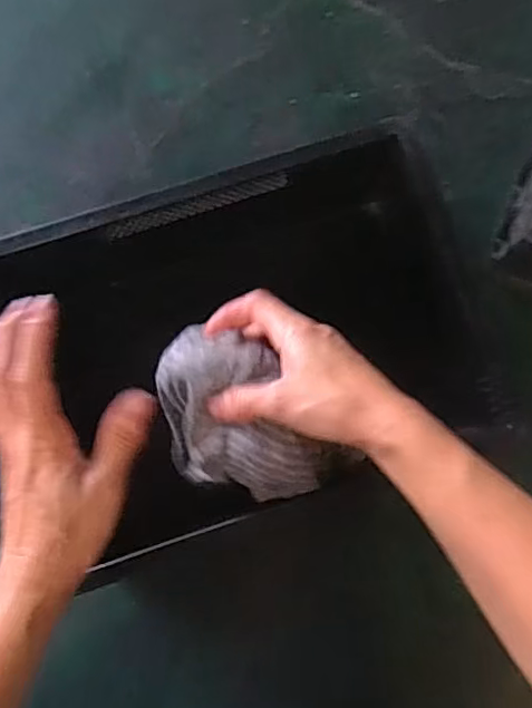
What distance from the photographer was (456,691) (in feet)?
1.609

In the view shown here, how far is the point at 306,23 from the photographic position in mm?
597

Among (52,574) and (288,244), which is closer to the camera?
(52,574)

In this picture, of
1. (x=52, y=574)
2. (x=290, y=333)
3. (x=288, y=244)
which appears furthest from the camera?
(x=288, y=244)

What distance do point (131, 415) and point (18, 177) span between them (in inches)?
13.25

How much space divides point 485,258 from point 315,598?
0.322m

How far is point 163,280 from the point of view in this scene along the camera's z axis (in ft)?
1.747

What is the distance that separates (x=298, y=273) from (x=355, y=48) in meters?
0.218

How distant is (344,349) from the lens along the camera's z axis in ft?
1.166

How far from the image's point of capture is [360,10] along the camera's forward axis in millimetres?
597

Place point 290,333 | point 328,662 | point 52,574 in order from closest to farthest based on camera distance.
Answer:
point 52,574 < point 290,333 < point 328,662

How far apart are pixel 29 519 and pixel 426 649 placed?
344 millimetres

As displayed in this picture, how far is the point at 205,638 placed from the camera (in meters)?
0.506

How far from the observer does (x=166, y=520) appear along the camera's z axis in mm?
496

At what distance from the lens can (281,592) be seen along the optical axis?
1.704 ft

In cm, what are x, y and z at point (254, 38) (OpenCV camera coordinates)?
(-1.0, -29.3, 59.4)

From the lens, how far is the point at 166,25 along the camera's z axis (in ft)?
1.960

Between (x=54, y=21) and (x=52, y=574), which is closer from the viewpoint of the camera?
(x=52, y=574)

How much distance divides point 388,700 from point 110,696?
0.222 meters

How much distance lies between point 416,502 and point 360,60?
0.442 meters

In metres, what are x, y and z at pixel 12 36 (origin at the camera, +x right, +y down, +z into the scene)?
(-0.231, -0.290, 0.595)

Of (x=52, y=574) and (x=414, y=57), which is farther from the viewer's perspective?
(x=414, y=57)

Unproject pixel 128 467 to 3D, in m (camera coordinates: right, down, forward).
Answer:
(-0.073, 0.061, 0.340)
